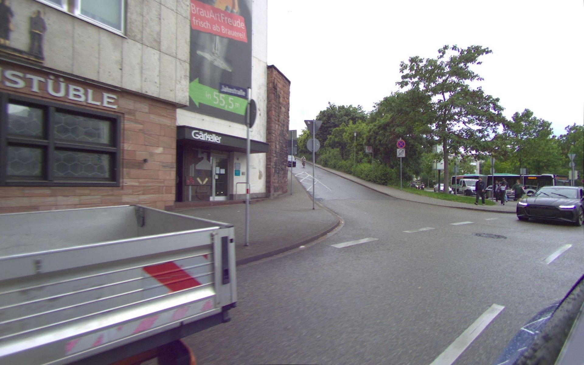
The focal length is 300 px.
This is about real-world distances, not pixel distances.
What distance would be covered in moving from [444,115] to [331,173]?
15911mm

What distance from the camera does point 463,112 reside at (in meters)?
22.7

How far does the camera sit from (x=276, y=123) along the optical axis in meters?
18.0

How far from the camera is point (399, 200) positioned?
58.4 feet

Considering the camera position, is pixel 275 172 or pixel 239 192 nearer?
pixel 239 192

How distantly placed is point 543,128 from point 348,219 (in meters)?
34.7

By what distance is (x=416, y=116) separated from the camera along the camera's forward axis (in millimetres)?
23166

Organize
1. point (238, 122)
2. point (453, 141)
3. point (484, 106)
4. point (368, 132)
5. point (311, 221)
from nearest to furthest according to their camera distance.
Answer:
1. point (311, 221)
2. point (238, 122)
3. point (453, 141)
4. point (484, 106)
5. point (368, 132)

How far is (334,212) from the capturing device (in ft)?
40.6

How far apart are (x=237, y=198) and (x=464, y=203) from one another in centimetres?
1258

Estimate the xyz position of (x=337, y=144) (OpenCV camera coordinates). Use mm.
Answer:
(6825, -4526, 41702)

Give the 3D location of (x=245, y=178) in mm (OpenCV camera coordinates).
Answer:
(-2229, -22, 15936)

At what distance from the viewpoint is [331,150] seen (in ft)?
163

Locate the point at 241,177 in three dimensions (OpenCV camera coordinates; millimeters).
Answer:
(-2434, -73, 15576)

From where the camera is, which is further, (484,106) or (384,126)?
(384,126)

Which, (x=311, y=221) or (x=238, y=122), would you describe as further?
(x=238, y=122)

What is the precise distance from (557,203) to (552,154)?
125 feet

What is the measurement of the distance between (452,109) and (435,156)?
8.73 meters

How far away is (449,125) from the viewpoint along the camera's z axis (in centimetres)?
2407

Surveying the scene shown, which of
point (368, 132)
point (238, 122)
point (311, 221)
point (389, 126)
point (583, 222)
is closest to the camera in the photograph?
point (311, 221)

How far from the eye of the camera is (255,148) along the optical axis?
574 inches

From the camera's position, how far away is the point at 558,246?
7.00 metres

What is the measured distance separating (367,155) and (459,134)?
1398 centimetres
